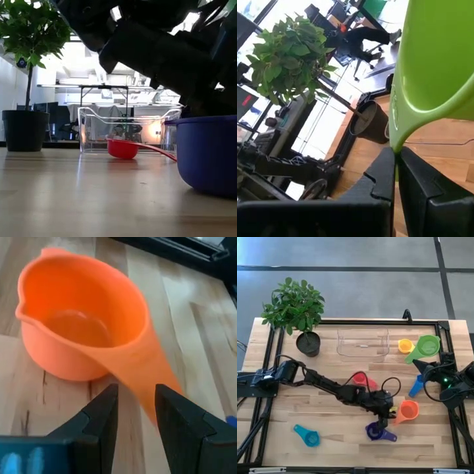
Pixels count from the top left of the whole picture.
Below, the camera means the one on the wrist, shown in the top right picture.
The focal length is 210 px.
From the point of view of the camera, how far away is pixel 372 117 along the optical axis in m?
0.626

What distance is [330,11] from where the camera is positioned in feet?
9.443

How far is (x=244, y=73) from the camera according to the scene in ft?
4.366

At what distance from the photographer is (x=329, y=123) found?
3031 millimetres

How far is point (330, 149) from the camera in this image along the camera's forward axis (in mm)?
901

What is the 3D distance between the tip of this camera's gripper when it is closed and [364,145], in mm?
637

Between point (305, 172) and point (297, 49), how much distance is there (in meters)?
0.404

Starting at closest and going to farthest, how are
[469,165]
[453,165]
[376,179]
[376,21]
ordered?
1. [376,179]
2. [469,165]
3. [453,165]
4. [376,21]

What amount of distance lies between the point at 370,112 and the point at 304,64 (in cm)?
25.6

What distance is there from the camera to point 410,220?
7.7 centimetres

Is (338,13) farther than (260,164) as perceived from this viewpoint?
Yes

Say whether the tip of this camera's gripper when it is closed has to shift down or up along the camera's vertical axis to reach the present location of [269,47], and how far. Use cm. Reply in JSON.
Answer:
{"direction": "up", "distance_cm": 16.5}

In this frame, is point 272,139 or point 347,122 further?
point 272,139

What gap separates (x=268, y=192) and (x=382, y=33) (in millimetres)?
3096

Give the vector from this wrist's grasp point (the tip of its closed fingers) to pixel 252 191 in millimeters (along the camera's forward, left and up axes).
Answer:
(281, 200, -109)

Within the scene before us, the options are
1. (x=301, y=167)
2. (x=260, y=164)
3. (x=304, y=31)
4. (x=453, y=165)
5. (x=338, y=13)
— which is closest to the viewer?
(x=453, y=165)

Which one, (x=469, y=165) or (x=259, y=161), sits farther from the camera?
(x=259, y=161)

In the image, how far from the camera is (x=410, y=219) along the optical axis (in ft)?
0.251

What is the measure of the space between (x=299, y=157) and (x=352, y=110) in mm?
234

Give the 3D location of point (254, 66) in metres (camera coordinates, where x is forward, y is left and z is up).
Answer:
(0.474, 0.213, 0.110)

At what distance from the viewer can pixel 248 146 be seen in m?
0.471

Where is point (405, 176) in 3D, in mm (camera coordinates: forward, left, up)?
(83, -20, -23)

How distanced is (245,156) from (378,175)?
445 mm

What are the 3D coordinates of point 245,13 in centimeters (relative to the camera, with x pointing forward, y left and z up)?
(314.6, 154.3, 148.0)

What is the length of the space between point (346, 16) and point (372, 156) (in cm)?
275.1

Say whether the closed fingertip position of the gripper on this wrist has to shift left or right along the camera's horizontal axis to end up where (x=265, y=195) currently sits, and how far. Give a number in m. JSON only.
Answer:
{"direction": "left", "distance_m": 0.176}

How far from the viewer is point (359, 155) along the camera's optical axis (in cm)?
73.7
